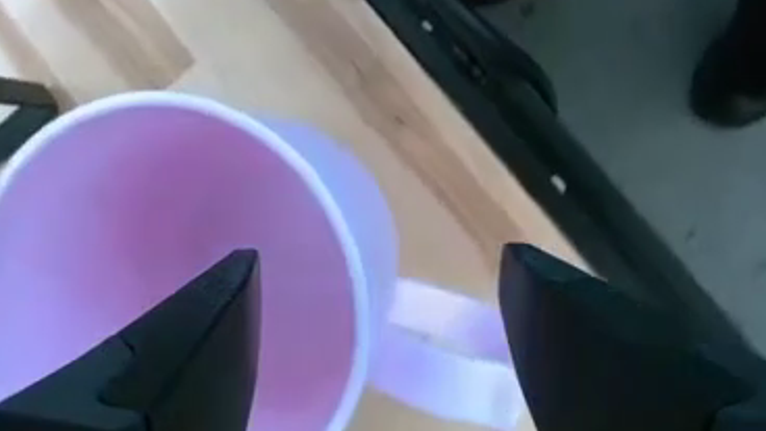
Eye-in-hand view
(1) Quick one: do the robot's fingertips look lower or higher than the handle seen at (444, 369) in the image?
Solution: The robot's fingertips are higher in the image.
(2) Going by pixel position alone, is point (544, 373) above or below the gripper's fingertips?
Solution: Point (544, 373) appears below the gripper's fingertips in the frame.
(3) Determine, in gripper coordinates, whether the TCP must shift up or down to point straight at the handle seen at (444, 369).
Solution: Shift down.
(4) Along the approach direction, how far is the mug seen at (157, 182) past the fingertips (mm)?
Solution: Still 72 mm.
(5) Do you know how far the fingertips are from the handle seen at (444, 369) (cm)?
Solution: 3.4 cm.
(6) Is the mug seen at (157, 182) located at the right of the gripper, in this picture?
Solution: no
